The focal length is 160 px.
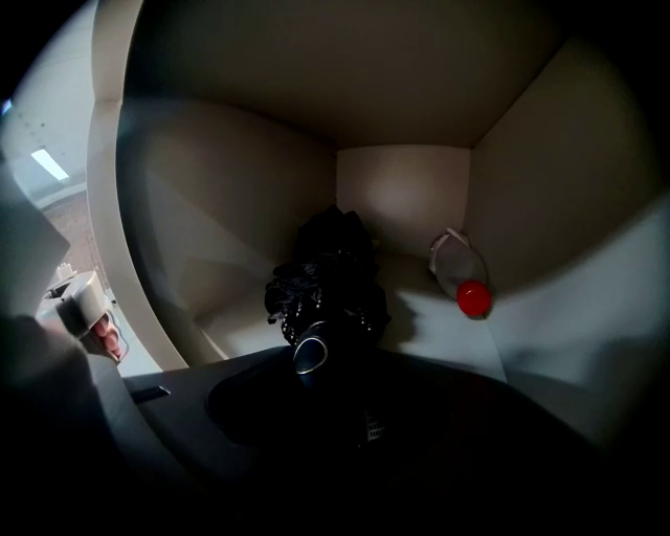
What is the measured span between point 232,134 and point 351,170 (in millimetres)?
255

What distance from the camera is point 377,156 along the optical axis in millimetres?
282

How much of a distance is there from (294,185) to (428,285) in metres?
0.25

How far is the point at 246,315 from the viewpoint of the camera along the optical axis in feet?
0.49

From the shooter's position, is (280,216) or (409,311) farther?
(280,216)

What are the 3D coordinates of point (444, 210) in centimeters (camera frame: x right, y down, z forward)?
(21.5, -10.9, 26.2)

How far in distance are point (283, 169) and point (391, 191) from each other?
216 mm

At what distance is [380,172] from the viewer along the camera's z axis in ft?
0.96

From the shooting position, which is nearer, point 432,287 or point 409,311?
point 409,311

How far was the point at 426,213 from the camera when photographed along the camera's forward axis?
0.923 ft

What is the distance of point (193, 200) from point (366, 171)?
31.3cm

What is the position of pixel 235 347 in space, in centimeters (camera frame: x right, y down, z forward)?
(-8.4, 6.8, 11.1)

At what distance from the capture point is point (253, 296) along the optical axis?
7.17 inches

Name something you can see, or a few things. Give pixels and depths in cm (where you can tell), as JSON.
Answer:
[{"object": "red cap", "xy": [474, 299], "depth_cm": 12.0}, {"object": "black folded umbrella", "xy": [330, 283]}]

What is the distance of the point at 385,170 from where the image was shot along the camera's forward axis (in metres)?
0.29

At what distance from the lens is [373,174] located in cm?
30.1

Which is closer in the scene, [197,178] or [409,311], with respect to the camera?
[197,178]

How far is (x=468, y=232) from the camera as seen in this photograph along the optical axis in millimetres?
219
